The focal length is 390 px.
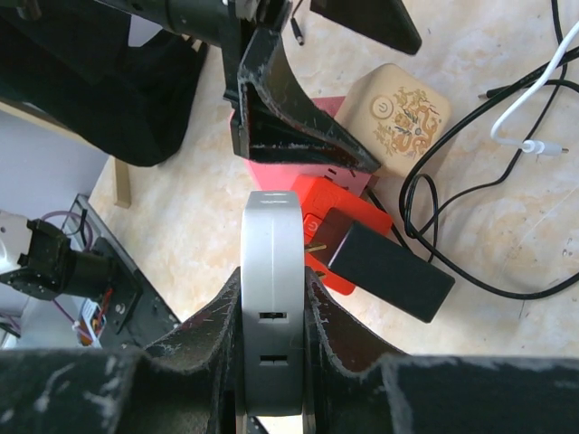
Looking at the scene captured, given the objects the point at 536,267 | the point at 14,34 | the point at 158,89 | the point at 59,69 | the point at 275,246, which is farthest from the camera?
the point at 158,89

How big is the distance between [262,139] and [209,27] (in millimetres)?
65

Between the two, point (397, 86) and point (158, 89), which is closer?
point (397, 86)

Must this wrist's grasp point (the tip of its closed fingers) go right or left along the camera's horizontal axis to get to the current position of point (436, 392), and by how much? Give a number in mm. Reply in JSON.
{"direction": "right", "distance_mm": 17}

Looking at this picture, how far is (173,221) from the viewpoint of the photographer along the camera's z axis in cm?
51.9

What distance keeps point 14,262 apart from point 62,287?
0.267ft

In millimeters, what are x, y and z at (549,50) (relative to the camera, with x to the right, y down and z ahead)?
(174, -112, 260)

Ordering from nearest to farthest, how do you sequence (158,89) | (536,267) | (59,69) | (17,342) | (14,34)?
(536,267) < (14,34) < (59,69) < (158,89) < (17,342)

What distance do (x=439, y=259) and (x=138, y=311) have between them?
389 mm

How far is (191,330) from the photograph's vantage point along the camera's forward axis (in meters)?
0.09

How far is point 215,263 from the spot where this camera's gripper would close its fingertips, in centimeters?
29.5

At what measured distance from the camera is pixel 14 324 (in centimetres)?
77.9

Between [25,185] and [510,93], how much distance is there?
2.663ft

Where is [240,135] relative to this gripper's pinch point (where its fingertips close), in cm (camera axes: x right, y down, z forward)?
(-2.2, -6.6, 6.3)

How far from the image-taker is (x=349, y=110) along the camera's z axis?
243mm

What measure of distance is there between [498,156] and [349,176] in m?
0.10

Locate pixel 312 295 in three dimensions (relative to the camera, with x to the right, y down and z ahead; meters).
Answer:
(0.007, 0.023, 0.115)

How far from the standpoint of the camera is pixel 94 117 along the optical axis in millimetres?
453

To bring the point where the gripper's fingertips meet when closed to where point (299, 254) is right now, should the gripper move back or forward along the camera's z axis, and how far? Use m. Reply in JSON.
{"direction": "back", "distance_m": 0.041}

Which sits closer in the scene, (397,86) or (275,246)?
(275,246)

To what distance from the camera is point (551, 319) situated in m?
0.21

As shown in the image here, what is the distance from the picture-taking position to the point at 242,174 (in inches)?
17.68

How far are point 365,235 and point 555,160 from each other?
0.13 metres

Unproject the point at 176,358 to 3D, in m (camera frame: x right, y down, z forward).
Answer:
(-0.021, 0.026, 0.071)

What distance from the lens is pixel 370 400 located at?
4.5 cm

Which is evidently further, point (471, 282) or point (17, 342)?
point (17, 342)

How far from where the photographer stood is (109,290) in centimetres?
55.3
